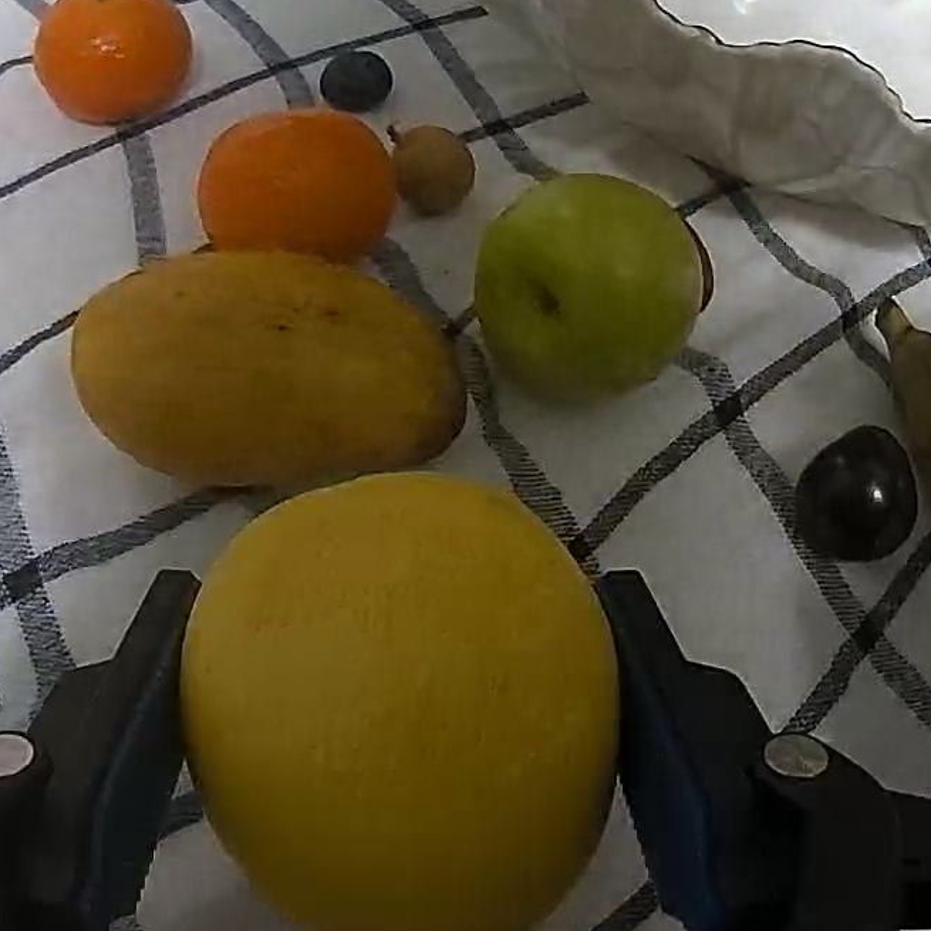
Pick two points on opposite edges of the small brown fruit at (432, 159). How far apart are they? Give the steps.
Actual size ≈ 2.4 cm
Edges: (431, 125), (436, 215)
Size in the image = √((436 − 431)² + (215 − 125)²) = 90 px
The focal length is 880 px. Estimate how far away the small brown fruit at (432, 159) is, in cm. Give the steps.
Distance from the camera = focal length × actual size / size in the image = 880 × 2.4 / 90 = 23.5 cm
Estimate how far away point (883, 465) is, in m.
0.164
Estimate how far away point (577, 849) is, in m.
0.083
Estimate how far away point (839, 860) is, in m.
0.057
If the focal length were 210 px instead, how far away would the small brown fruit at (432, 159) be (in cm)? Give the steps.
Distance from the camera = focal length × actual size / size in the image = 210 × 2.4 / 90 = 5.6 cm
